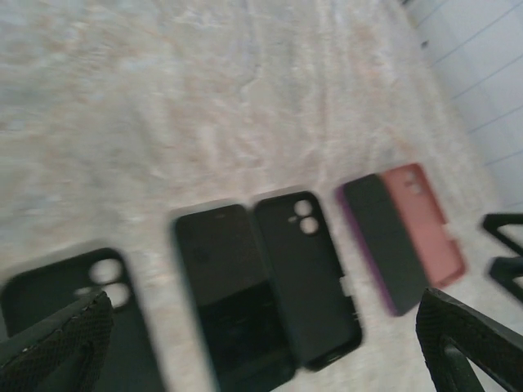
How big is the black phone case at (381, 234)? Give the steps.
Real span ~ 14.3 cm
Edge pixels: (356, 180), (414, 305)
Span in the image = sqrt((414 - 356)**2 + (305 - 180)**2) = 138 px
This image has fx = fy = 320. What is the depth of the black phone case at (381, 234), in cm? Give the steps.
Depth = focal length * real span / span in the image = 320 * 14.3 / 138 = 33.2 cm
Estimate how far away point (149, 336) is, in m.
0.218
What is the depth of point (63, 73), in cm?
25.5
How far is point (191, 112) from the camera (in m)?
0.297
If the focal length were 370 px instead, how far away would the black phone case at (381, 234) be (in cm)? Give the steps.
Depth = focal length * real span / span in the image = 370 * 14.3 / 138 = 38.3 cm
